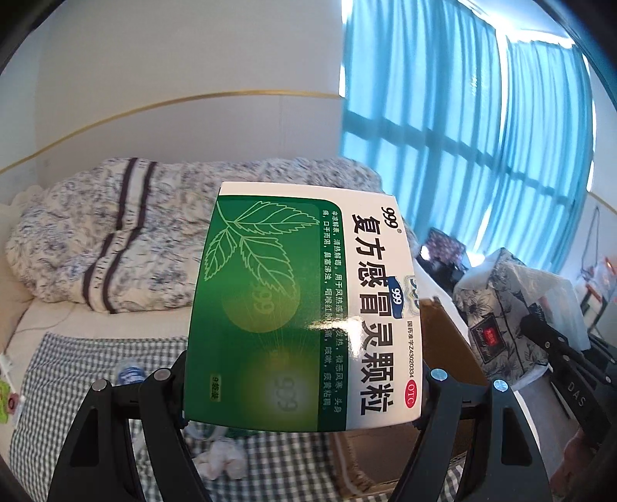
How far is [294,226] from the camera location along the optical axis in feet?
0.28

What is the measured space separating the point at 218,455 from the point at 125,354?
0.34 metres

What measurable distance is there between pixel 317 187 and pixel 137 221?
0.87 m

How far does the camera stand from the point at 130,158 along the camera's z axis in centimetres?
75.7

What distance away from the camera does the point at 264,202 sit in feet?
0.29

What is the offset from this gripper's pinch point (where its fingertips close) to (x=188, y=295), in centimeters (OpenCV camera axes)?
(-27.8, 4.2, 41.9)

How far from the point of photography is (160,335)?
1.598 ft

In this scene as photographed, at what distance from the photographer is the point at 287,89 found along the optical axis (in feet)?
3.21

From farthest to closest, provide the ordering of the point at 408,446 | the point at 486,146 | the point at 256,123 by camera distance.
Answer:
1. the point at 486,146
2. the point at 256,123
3. the point at 408,446

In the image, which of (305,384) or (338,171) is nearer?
(305,384)

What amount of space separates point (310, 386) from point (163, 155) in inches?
53.04

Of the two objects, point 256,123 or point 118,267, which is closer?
point 118,267

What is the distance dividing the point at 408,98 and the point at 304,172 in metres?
1.03

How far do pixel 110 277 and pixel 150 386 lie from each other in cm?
70.0

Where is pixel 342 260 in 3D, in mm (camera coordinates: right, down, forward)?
(15, -1, 80)

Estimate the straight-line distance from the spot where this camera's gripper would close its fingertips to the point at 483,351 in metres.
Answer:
0.17

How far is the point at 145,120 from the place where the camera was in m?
0.89

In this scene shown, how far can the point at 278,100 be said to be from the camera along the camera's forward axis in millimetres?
1007

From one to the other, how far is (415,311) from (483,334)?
5.65 inches

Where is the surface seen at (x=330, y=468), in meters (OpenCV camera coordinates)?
(0.049, 0.319, 0.269)

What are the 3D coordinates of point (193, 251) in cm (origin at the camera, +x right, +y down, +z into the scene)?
(-30.9, -3.9, 64.3)

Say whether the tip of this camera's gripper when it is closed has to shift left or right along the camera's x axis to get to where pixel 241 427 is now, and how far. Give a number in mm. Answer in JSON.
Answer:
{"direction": "left", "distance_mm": 17}

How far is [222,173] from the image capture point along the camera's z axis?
0.84 m

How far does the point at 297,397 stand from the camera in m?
0.06

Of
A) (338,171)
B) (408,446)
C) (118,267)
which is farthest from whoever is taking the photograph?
(338,171)

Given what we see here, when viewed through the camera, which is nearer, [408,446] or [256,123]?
[408,446]

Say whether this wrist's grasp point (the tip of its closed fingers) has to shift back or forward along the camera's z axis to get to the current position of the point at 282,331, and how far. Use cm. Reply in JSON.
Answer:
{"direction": "back", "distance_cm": 6.2}
